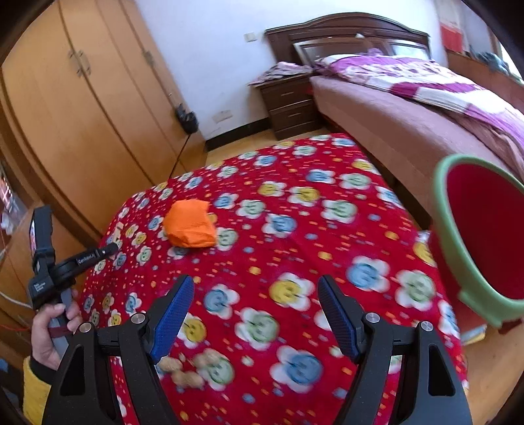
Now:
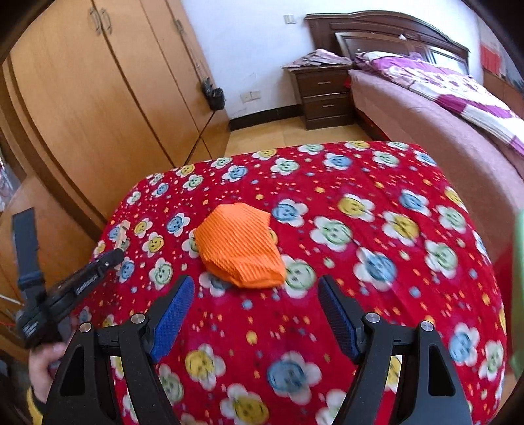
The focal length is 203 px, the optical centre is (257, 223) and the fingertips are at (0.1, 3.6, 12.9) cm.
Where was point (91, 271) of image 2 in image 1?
[90, 251]
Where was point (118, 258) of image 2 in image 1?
[113, 250]
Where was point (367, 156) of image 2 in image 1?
[289, 152]
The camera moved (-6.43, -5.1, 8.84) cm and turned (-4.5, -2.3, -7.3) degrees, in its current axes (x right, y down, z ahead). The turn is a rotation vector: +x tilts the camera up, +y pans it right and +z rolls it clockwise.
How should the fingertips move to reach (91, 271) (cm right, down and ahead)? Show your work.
Same point in image 1: (90, 251)
Lens distortion: too large to triangulate
Estimated depth ~ 13.8 cm
Right of the camera ~ -15.6 cm
Down from the camera ~ 4.5 cm
Offset = (right, down, depth) - fingertips = (-15.6, 4.5, 13.8) - (0.1, 3.6, 12.9) = (-15.7, 0.9, 0.9) cm
Between the fingers? no
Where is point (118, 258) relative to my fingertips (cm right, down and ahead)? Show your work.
Same point in image 1: (113, 250)
Lens distortion: too large to triangulate
Estimated depth ~ 20.8 cm
Right of the camera ~ -17.6 cm
Down from the camera ~ 4.4 cm
Offset = (right, down, depth) - fingertips = (-17.6, 4.4, 20.8) - (0.1, 3.6, 12.9) = (-17.7, 0.8, 7.9) cm
Between the fingers? no
